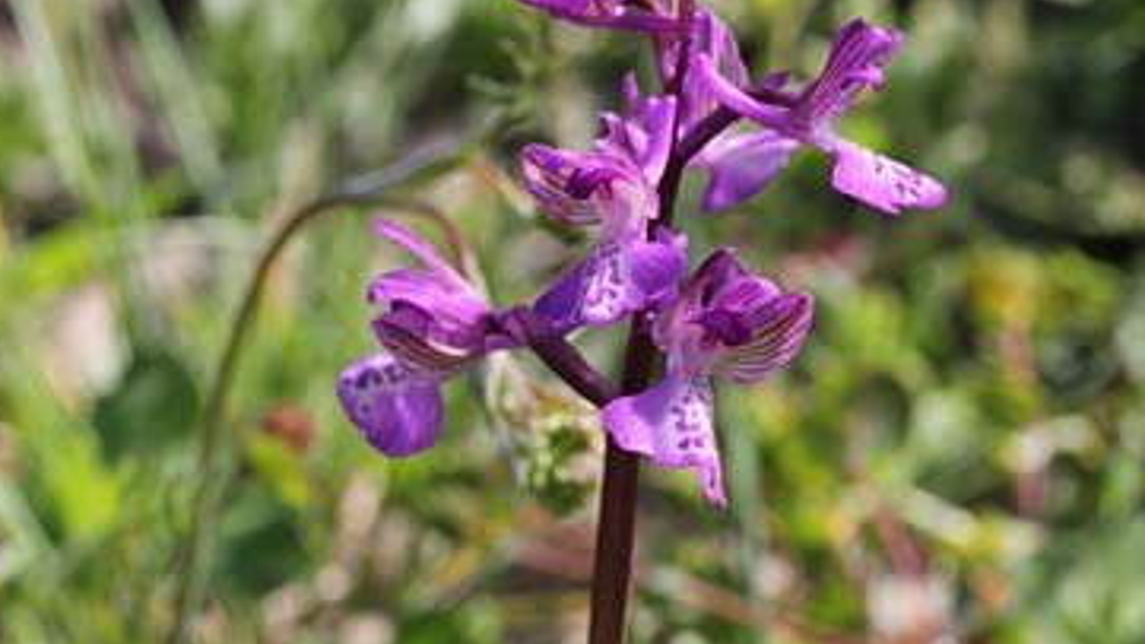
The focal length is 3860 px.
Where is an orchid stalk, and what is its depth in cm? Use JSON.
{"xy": [658, 433], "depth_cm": 30.2}
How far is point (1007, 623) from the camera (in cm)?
48.1
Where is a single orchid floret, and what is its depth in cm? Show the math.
Location: (702, 356)
Edges: (651, 458), (762, 277)
Apparent size = sqrt((762 - 651)**2 + (458 - 277)**2) = 212 px
Real size ~ 1.7 cm
Distance = focal length * real size / apparent size = 3860 * 1.7 / 212 = 31.0 cm
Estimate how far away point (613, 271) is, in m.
0.307
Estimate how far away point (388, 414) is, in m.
0.323
